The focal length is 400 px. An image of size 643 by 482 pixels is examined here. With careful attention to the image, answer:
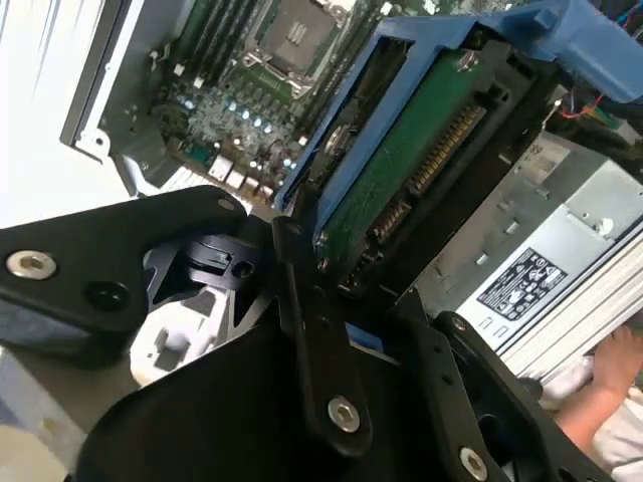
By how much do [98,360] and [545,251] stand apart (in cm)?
34.9

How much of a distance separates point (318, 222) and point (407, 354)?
54mm

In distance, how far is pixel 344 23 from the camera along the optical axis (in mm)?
379

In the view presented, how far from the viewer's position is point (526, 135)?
3.69 inches

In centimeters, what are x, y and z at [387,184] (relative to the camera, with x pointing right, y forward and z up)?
(1.9, 11.0, 1.5)

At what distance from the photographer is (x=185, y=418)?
6.1 cm

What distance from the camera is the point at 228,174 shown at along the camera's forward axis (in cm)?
41.9

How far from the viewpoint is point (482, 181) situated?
9.9 centimetres

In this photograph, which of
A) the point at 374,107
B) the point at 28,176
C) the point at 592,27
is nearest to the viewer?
the point at 592,27

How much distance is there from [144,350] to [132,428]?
0.61m

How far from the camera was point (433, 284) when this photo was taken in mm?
409

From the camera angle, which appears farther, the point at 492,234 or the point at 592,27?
the point at 492,234

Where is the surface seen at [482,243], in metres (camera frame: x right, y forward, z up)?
(0.154, 0.375, -0.004)

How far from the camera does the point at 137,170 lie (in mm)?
303

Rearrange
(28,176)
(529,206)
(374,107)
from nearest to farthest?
1. (374,107)
2. (529,206)
3. (28,176)

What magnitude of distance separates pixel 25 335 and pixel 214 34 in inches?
15.35

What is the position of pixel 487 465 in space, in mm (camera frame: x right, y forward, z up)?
(30, 71, -41)

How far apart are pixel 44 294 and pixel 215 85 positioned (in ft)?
1.26

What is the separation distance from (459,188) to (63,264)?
88 mm

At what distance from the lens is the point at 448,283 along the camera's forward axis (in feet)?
1.27

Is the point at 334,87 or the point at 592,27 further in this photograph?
the point at 334,87

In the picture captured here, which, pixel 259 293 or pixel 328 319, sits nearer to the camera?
pixel 328 319

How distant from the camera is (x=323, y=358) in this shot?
75mm
